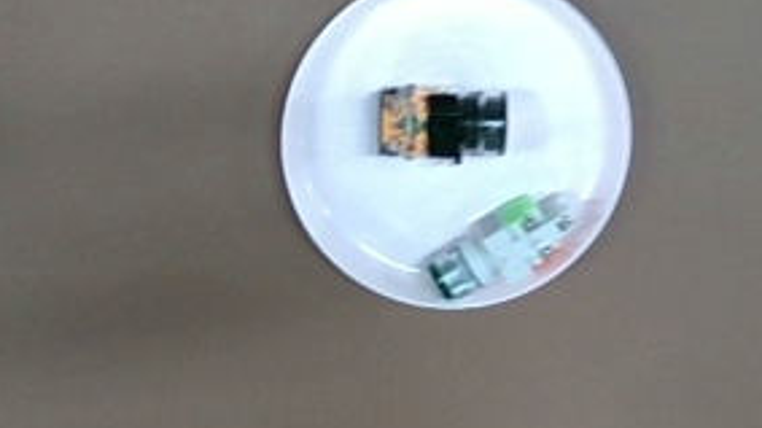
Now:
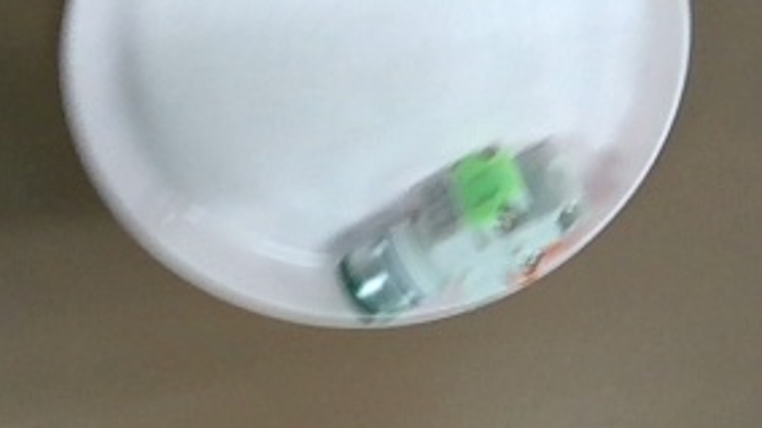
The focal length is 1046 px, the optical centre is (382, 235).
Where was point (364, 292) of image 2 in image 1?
[444, 279]
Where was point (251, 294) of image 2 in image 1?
[373, 285]
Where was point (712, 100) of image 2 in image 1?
[654, 172]
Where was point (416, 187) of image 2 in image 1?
[475, 222]
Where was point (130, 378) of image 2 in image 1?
[288, 360]
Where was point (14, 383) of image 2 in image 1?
[213, 360]
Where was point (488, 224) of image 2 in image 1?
[518, 225]
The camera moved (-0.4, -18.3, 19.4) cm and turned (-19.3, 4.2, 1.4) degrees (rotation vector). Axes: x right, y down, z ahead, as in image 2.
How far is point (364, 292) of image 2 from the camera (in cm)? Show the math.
Match in image 1: (444, 279)
Lens distortion: small
Without the rotation = (444, 279) rotated by (19.3, -4.2, -1.4) degrees = (364, -83)
Shift in y = -83 − 292 = -375 px
Pixels from centre = -83 − 235 = -318 px
Depth = (focal length × move down − pixels from centre × move ahead) ÷ shift = (1046 × (-18.3) − (-318) × 19.4) ÷ (-375) = (-19141.8 − (-6169.2)) ÷ (-375) = -12972.6 ÷ (-375) = 34.6 cm
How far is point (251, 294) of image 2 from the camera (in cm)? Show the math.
Match in image 1: (373, 285)
Lens distortion: small
Without the rotation = (373, 285) rotated by (19.3, -4.2, -1.4) degrees = (290, -75)
Shift in y = -75 − 294 = -369 px
Pixels from centre = -75 − 235 = -310 px
Depth = (focal length × move down − pixels from centre × move ahead) ÷ shift = (1046 × (-18.3) − (-310) × 19.4) ÷ (-369) = (-19141.8 − (-6014)) ÷ (-369) = -13127.8 ÷ (-369) = 35.6 cm
